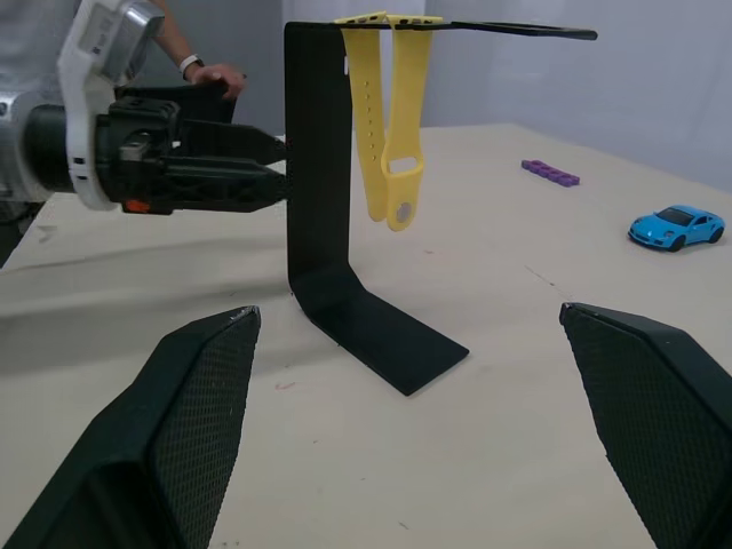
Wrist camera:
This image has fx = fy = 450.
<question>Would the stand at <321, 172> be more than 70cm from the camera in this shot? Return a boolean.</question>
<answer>False</answer>
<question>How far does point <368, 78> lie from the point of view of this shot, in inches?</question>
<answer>Roughly 8.6in.</answer>
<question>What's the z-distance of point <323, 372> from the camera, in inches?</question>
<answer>Roughly 9.8in.</answer>
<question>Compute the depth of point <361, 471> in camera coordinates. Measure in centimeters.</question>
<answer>Roughly 19.5cm.</answer>
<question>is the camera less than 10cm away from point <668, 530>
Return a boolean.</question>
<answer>True</answer>
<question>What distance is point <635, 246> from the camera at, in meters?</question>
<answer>Roughly 0.420m.</answer>
